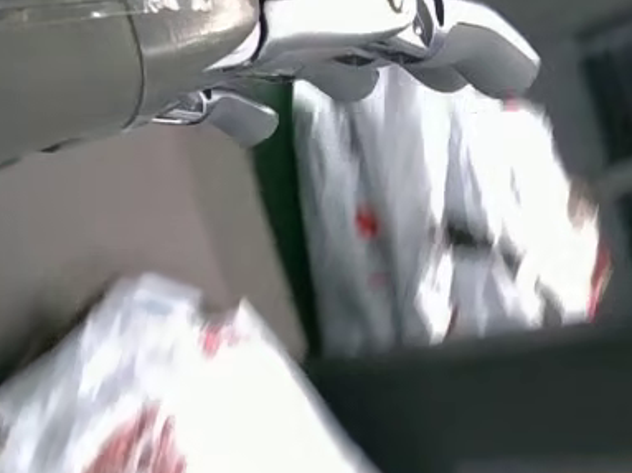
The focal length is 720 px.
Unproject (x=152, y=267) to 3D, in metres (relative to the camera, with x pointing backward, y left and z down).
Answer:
(-0.296, 0.066, 0.013)

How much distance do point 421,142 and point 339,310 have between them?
0.354 feet

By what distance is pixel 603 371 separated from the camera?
0.234 meters

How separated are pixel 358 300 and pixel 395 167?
0.256 ft

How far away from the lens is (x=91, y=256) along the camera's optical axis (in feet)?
0.896

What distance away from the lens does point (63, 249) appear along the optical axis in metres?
0.264

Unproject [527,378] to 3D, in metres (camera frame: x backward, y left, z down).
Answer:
(-0.251, -0.076, 0.051)

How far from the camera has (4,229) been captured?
24.7 cm

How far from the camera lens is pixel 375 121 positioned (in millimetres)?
416

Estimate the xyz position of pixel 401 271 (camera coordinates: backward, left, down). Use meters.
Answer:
(-0.383, -0.047, 0.019)

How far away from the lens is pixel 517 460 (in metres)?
0.259

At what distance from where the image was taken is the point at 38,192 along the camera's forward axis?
261 mm

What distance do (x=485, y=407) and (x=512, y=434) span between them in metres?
0.014

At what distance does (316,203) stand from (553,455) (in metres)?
0.207

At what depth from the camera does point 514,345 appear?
0.253 metres

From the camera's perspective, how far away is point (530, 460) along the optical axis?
0.255 metres
